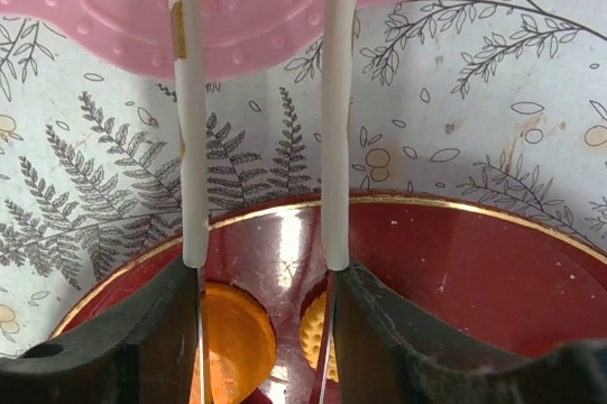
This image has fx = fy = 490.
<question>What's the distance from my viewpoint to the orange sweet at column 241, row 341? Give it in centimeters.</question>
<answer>19.5</answer>
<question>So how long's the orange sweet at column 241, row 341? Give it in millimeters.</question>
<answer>46</answer>
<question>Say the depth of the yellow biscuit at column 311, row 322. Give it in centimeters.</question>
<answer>19.7</answer>
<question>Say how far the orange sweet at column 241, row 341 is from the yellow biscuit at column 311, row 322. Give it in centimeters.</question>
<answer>2.9</answer>
